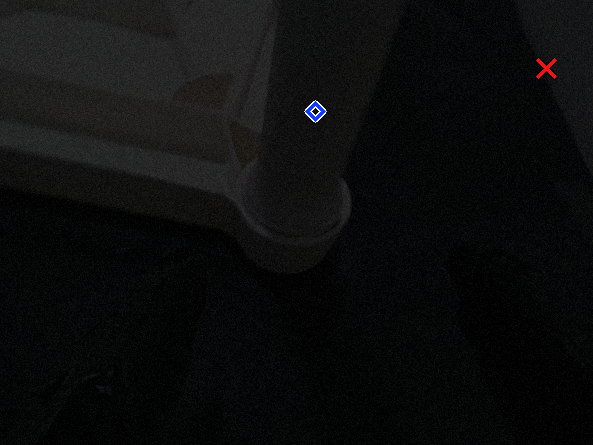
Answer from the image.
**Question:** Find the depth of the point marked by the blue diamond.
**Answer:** 10.9 cm

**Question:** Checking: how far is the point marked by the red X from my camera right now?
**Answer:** 37.6 cm

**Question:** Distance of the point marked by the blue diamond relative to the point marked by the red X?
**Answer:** 38.2 cm

